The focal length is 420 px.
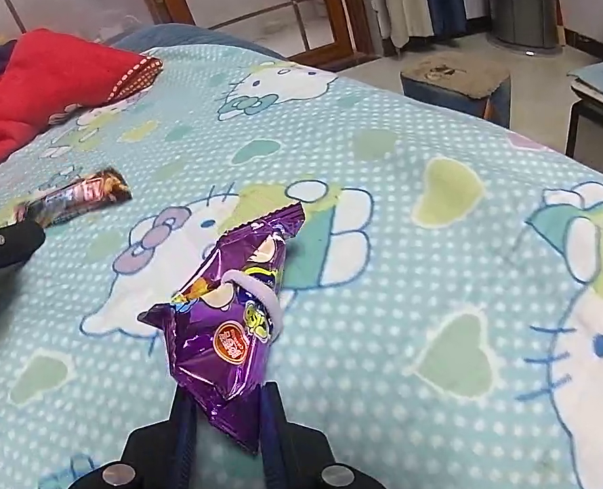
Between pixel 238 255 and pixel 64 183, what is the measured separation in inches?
8.31

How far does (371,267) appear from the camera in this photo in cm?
15.6

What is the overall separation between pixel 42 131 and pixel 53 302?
12.98 inches

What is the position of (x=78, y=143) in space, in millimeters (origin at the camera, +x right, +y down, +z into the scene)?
(-199, -99, 335)

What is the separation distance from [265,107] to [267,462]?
0.241m

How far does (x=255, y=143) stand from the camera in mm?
243

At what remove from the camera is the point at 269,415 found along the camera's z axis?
0.099 m

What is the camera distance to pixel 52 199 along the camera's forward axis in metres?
0.227

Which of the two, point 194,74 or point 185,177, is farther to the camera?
point 194,74

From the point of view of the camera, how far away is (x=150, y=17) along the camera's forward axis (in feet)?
4.850

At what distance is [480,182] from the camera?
0.165 metres

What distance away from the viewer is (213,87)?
0.334m

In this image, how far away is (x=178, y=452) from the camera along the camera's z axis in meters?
0.080

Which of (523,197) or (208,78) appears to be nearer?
(523,197)

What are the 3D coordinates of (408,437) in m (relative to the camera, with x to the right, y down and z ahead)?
(0.031, 0.052, 0.104)

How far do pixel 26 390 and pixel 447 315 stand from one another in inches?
6.55

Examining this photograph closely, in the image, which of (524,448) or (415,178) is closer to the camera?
(524,448)
